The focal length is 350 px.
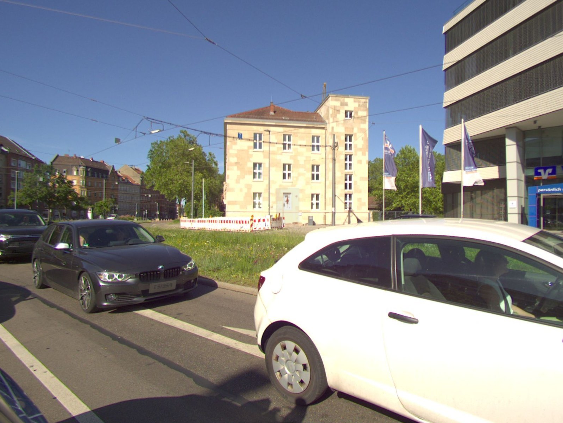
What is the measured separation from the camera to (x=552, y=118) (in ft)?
84.1

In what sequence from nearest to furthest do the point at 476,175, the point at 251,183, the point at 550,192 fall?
the point at 476,175 → the point at 550,192 → the point at 251,183

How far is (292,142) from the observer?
43.0 meters

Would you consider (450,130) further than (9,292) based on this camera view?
Yes

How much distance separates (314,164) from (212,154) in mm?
32140

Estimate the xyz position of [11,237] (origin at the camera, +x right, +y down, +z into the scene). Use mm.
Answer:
(-8096, 756, 10605)

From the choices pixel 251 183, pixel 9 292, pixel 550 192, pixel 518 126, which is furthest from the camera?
pixel 251 183

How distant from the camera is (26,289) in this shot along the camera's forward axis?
7294 millimetres

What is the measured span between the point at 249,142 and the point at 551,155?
96.4ft

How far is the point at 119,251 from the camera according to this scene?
5809 millimetres

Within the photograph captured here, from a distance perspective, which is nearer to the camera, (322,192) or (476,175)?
(476,175)

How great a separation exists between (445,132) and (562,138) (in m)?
9.52

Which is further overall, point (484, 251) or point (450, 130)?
point (450, 130)

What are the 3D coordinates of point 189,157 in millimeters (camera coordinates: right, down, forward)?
(-16794, -9578, 64290)

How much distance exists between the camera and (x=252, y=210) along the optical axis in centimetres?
4198

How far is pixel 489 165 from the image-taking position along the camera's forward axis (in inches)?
1242

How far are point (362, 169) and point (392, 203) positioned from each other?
2687cm

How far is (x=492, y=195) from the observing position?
32.4 metres

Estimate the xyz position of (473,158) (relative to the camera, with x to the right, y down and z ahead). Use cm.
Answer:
(1173, -318, 2139)

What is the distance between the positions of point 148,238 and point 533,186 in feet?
96.9

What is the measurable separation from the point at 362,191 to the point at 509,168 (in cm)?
1681

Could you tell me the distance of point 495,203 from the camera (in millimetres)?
32172

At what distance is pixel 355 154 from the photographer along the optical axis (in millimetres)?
42695
